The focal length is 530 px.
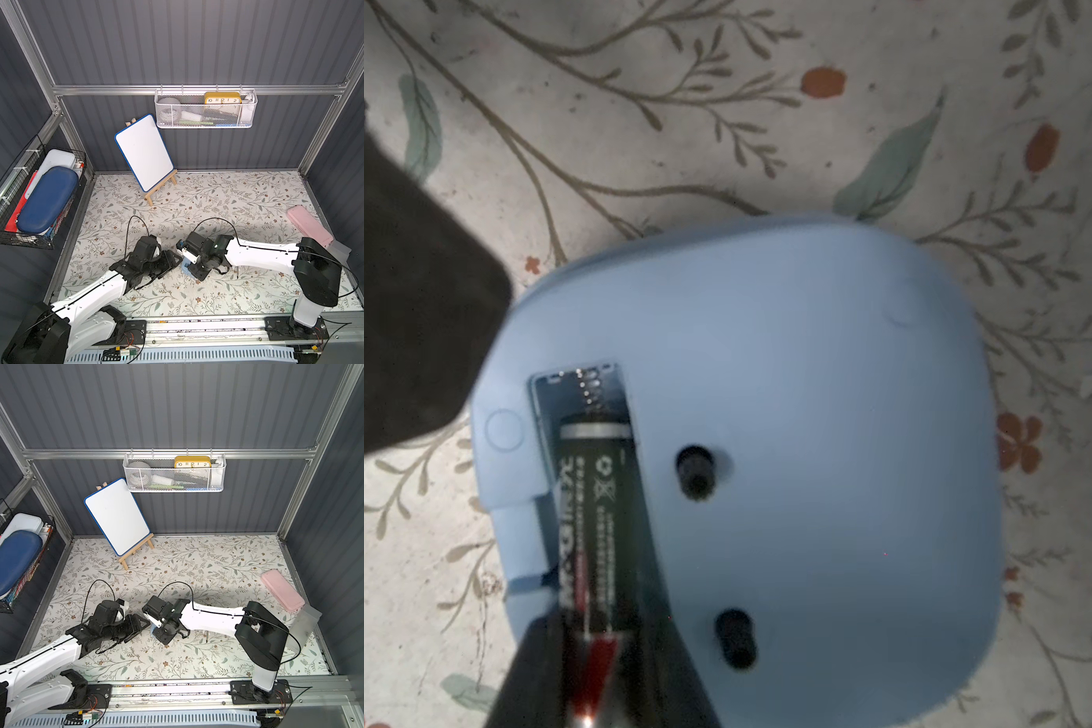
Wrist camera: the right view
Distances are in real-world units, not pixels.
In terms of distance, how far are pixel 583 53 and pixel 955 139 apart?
0.086 metres

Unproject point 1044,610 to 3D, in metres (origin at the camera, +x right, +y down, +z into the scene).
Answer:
(0.076, 0.058, 0.157)

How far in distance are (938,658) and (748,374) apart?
0.188 ft

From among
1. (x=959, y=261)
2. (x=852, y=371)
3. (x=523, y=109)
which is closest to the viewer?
(x=852, y=371)

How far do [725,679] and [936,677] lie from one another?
1.40 inches

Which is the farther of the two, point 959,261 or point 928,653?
point 959,261

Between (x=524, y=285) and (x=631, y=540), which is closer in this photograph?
(x=631, y=540)

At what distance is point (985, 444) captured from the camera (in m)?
0.096

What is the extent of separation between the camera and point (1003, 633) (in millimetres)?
157

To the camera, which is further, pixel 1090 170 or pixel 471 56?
pixel 1090 170

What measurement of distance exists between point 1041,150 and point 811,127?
5.1cm

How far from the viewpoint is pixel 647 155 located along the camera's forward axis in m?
0.120

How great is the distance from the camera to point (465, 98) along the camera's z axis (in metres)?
0.111

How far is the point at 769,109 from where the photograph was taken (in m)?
0.123

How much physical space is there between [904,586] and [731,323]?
0.168ft

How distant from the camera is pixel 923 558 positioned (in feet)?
0.322

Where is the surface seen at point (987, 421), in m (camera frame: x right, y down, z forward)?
(0.039, 0.008, 0.096)

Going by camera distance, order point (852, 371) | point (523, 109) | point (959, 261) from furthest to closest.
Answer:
1. point (959, 261)
2. point (523, 109)
3. point (852, 371)

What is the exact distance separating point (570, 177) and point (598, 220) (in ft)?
0.037

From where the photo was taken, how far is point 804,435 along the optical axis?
0.091 meters

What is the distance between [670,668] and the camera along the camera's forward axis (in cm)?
7.9

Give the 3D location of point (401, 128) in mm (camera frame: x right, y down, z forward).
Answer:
(-77, -52, 109)

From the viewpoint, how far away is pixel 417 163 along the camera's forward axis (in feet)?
0.364
